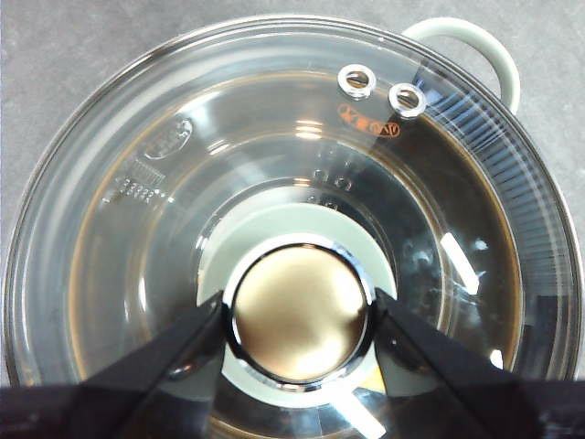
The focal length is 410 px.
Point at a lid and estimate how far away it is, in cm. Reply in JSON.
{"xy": [111, 241], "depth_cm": 16.1}
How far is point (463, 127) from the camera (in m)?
0.171
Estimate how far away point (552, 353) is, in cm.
16.0
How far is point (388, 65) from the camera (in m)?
0.169
